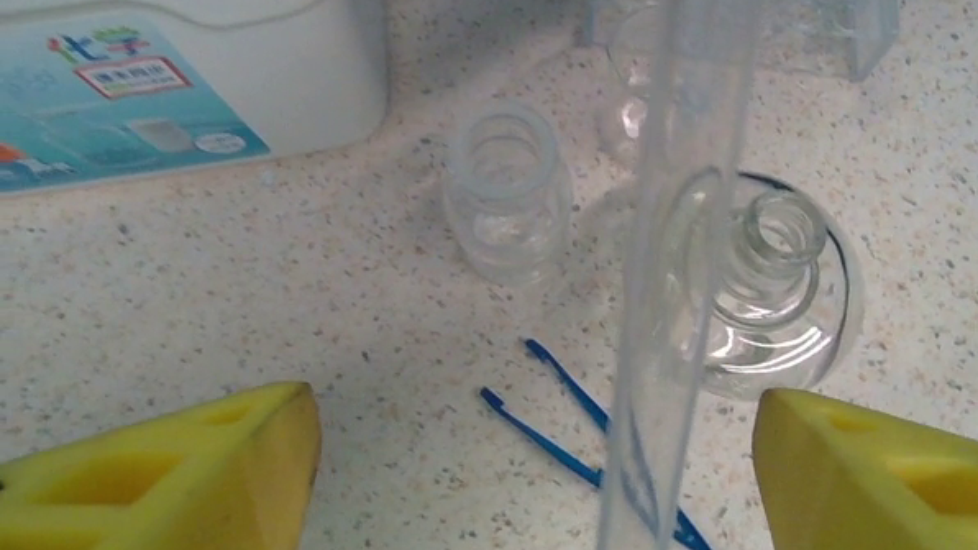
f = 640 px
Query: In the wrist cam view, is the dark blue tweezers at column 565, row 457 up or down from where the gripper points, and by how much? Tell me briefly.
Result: Target offset 11.5 cm down.
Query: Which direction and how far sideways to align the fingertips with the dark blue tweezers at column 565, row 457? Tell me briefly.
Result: Close to 1.1 cm right.
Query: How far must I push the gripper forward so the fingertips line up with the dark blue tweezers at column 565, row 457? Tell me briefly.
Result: 9.1 cm forward.
